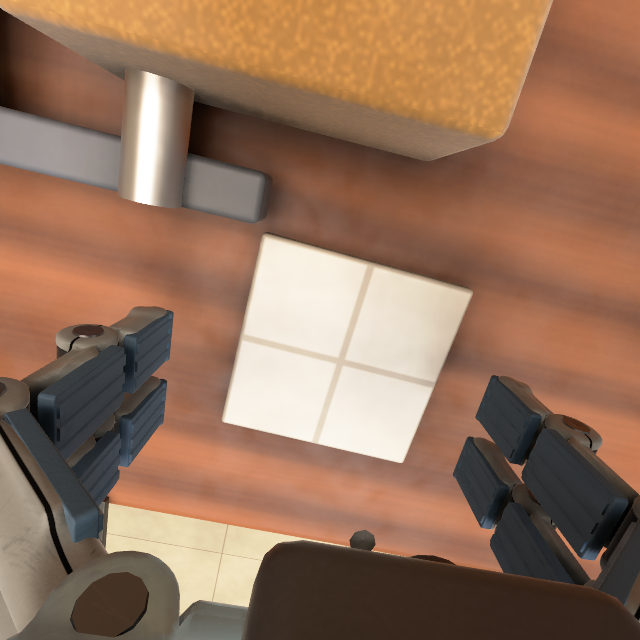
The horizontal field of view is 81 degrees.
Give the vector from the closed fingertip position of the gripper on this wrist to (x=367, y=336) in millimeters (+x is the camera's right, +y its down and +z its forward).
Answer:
(21, -23, 32)

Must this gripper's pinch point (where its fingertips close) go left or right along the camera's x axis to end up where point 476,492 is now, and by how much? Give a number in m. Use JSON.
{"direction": "right", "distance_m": 0.056}

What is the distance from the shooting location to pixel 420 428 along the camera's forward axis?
8.05 inches

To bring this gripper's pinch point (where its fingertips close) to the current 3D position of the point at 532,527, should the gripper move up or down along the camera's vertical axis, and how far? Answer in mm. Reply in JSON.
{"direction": "down", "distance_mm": 31}

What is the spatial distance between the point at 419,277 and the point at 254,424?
0.11 m

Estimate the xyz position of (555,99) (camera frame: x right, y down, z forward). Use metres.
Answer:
(0.097, -0.091, 0.155)

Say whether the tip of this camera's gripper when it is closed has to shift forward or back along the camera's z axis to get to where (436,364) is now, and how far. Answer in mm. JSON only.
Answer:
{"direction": "forward", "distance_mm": 37}

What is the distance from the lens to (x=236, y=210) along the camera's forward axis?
0.475 ft

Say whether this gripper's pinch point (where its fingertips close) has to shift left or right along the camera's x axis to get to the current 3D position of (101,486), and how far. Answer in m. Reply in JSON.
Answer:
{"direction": "left", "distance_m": 0.063}

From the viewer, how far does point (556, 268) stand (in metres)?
0.18

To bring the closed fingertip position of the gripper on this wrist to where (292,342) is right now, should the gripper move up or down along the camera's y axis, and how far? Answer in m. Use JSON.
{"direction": "up", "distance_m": 0.020}

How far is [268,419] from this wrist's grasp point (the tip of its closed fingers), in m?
0.06

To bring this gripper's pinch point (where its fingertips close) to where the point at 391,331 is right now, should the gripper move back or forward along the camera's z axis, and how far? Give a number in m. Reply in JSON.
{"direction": "forward", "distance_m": 0.032}

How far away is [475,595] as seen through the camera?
2.9 centimetres

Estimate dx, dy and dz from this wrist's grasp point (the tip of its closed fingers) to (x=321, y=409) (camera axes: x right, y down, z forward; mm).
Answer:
(-1, 15, 45)

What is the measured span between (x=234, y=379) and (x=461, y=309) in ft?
0.37

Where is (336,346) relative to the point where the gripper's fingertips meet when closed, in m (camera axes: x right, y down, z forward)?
(0.006, -0.018, 0.034)

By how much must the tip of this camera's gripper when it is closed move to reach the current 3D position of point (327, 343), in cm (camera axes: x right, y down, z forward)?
(0.2, -1.9, 3.4)

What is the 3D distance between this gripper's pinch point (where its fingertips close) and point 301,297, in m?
0.05

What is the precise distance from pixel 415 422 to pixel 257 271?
110 millimetres
